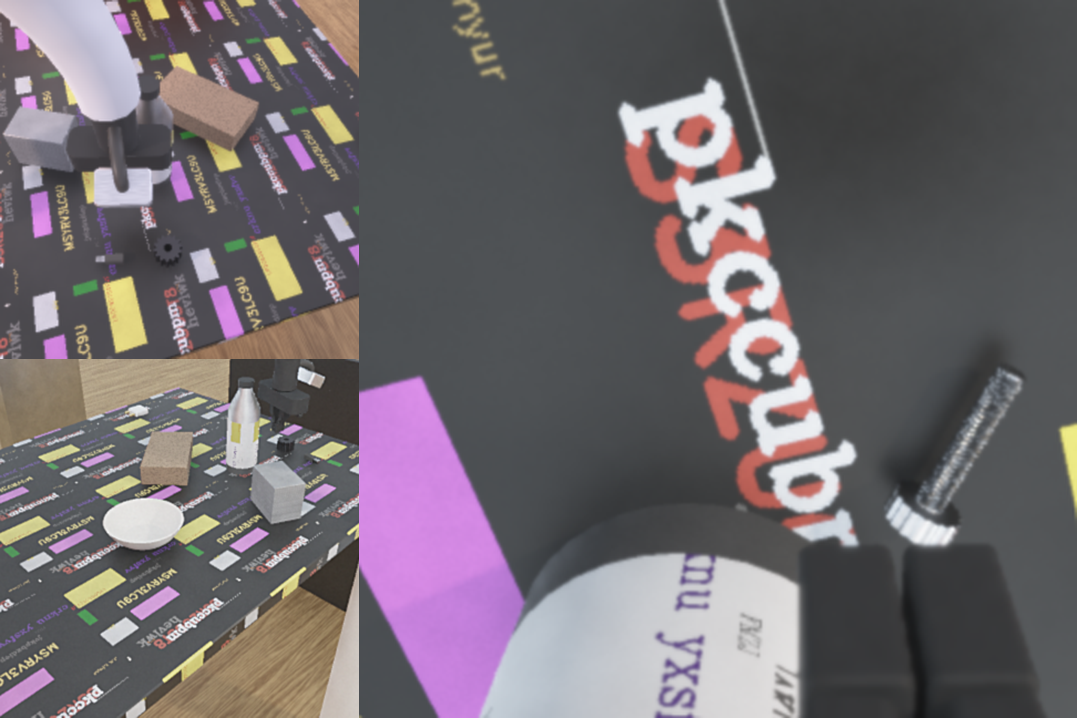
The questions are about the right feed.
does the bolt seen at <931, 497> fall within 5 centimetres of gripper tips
No
